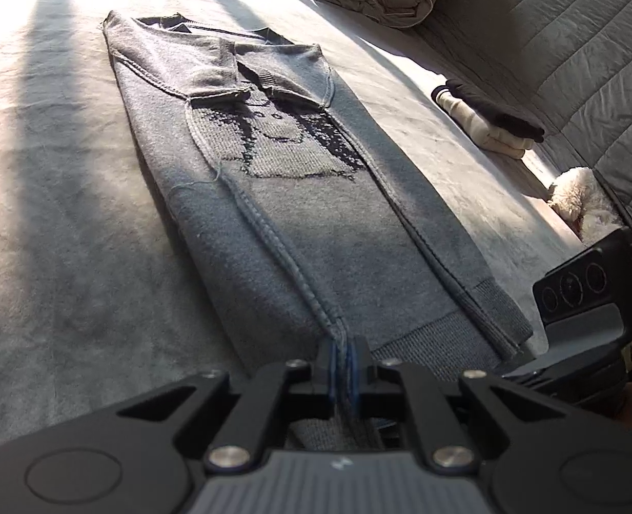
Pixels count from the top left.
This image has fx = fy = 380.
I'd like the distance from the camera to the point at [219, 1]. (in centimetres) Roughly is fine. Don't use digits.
fifty-eight centimetres
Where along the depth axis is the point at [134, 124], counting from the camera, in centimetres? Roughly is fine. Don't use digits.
twenty-seven centimetres
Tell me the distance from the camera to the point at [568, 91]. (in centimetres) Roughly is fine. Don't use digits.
eighty-one centimetres
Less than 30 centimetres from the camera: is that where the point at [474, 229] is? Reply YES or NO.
NO
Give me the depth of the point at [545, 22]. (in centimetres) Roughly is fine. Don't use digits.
eighty-five centimetres
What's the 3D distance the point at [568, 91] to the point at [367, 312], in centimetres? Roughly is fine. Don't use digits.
ninety-eight centimetres
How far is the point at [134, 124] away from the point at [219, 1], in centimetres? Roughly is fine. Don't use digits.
forty-eight centimetres
